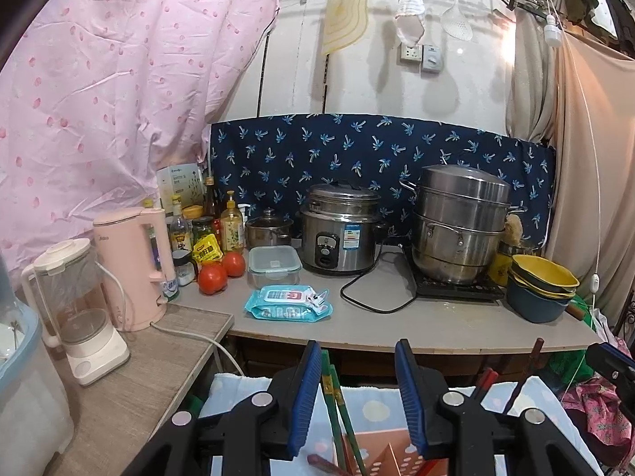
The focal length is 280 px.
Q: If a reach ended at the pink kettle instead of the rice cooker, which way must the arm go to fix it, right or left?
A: Right
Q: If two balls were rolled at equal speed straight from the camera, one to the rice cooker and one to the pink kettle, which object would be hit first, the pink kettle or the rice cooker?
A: The pink kettle
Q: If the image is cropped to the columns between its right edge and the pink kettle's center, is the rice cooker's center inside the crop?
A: Yes
